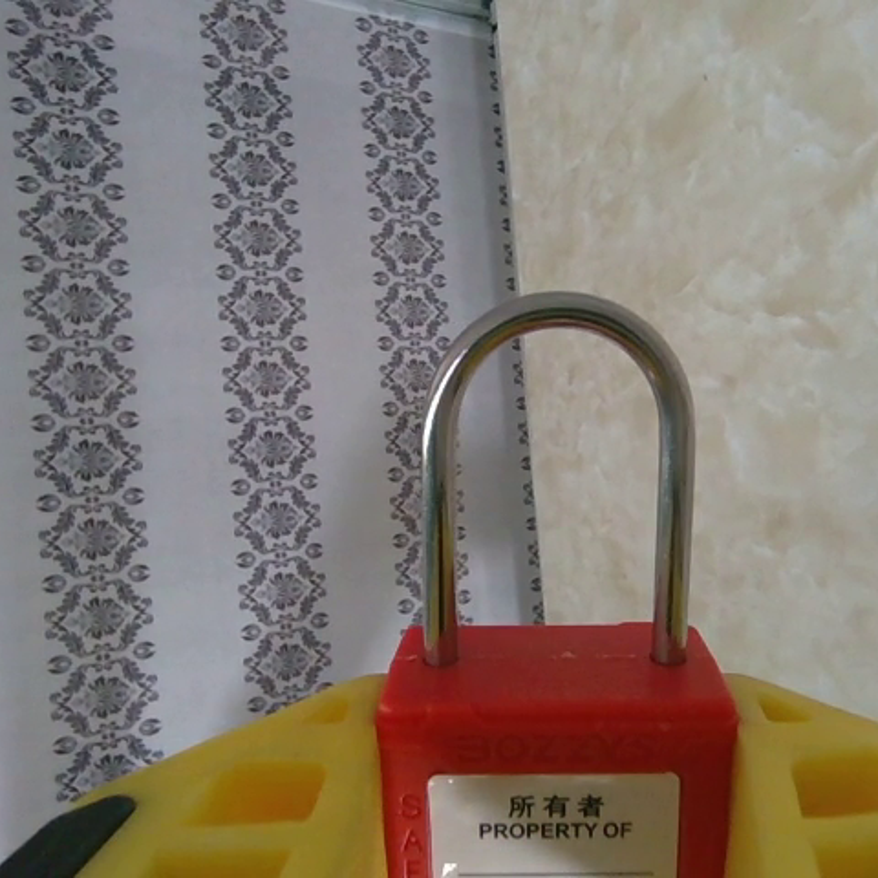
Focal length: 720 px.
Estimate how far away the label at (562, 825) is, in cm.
7.9
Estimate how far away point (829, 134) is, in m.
0.336
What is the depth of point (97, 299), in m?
0.551
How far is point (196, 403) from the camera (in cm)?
58.0
